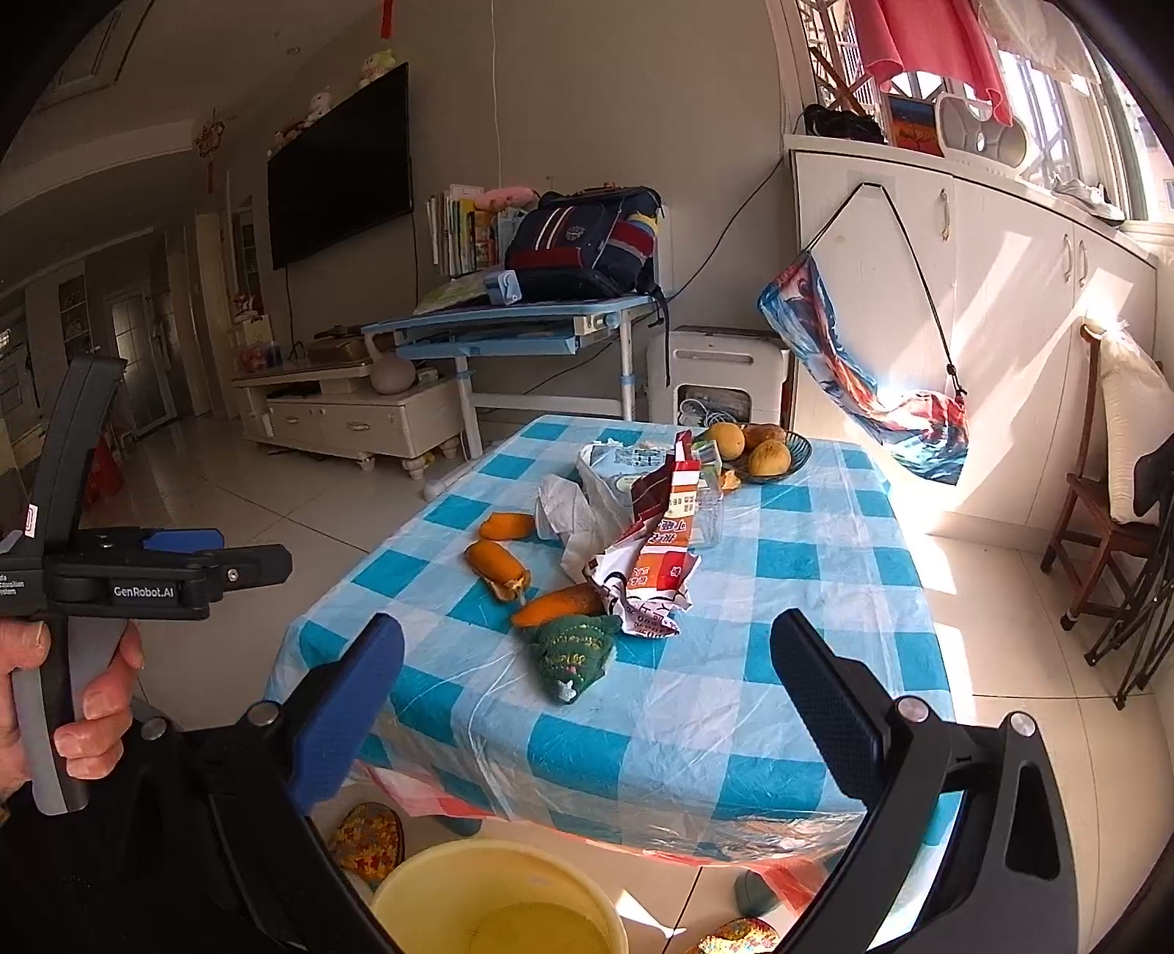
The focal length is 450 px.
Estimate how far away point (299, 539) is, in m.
1.25
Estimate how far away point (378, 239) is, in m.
1.59
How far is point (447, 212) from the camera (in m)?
1.20
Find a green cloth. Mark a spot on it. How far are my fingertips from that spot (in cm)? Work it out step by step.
Where the fingertips would meet: pixel (591, 616), depth ≈ 12.9 cm
Green cloth: pixel (572, 647), depth ≈ 26.3 cm
Forward = object depth − fingertip depth = 26.3 − 12.9 = 13.4 cm
Right of the fingertips ≈ -1.0 cm
Down from the fingertips ≈ 5.8 cm
Distance = √(forward² + right² + down²) = √(13.4² + (-1.0)² + 5.8²) = 14.6 cm
